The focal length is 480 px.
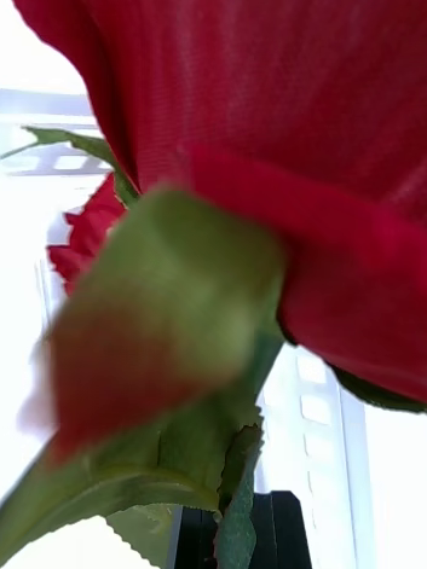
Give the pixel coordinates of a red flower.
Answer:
(342,86)

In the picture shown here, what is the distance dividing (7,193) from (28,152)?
39mm

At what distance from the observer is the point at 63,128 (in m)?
0.211

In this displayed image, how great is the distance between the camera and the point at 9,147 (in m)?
0.222

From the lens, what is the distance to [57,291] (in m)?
0.278

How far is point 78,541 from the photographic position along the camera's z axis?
0.287m

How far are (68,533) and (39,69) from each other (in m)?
0.275

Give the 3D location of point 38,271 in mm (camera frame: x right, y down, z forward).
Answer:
(-99, -8, 272)

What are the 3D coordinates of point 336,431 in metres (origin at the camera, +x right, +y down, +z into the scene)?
(0.073, 0.087, 0.281)

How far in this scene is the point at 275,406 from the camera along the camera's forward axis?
0.319 m

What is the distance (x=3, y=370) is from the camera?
265 millimetres

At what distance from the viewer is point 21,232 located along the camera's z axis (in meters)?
0.267

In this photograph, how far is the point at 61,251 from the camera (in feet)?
0.877
